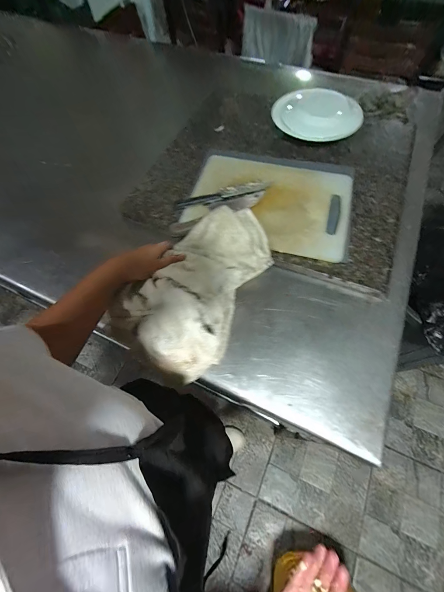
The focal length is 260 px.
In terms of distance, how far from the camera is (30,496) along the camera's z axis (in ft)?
0.476

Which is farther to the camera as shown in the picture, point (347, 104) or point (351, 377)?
point (347, 104)

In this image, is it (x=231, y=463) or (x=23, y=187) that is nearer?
(x=23, y=187)

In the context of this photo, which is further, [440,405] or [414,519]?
[440,405]

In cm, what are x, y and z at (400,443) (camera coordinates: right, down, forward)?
(81.9, 67.3, 118.7)

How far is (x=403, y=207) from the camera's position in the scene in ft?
1.924

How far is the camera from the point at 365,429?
0.408 m

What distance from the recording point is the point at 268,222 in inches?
21.55

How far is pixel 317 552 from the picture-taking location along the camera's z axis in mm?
335

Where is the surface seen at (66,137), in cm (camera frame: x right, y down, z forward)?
(-34.8, -35.6, 58.2)

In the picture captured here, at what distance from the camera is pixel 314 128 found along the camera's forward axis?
66.9 cm

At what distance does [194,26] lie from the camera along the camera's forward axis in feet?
5.689

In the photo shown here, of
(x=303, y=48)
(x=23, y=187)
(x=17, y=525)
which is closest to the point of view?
(x=17, y=525)

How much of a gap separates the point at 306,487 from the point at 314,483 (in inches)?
1.63

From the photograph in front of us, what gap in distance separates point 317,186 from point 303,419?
0.495 metres

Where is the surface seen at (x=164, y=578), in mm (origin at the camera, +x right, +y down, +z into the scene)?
(-43, 209, 192)

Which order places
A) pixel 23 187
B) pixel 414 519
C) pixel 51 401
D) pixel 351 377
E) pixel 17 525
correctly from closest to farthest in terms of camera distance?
pixel 17 525 → pixel 51 401 → pixel 351 377 → pixel 23 187 → pixel 414 519

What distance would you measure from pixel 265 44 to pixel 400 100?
3.887 ft

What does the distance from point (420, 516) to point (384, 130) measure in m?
1.468

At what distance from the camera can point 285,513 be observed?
1.086m

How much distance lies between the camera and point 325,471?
114.7 cm

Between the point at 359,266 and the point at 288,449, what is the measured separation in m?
1.006

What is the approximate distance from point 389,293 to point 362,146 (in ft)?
1.485
